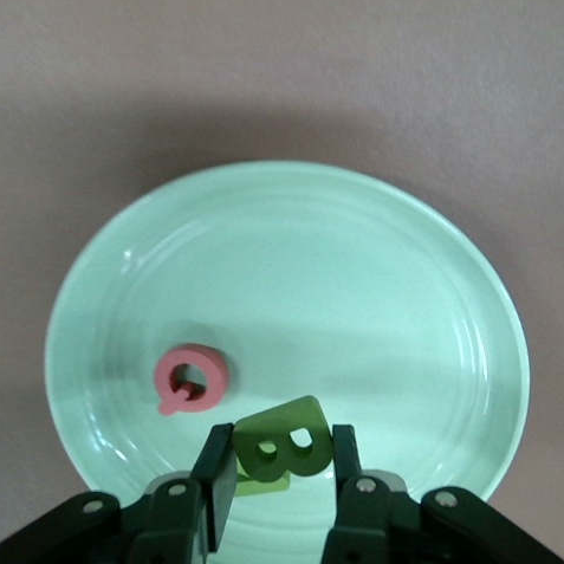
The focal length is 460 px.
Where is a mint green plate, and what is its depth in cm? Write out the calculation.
Pixel: (335, 289)
Edges: (48, 335), (521, 327)
Span in the image = √((521 - 48)² + (335 - 327)²) = 473 px
Actual span ≈ 18.4 cm
Distance from the camera = focal length × actual span / span in the image = 460 × 18.4 / 473 = 17.9 cm
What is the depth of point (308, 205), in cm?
18.0
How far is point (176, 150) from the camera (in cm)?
18.2
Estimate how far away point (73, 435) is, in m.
0.197
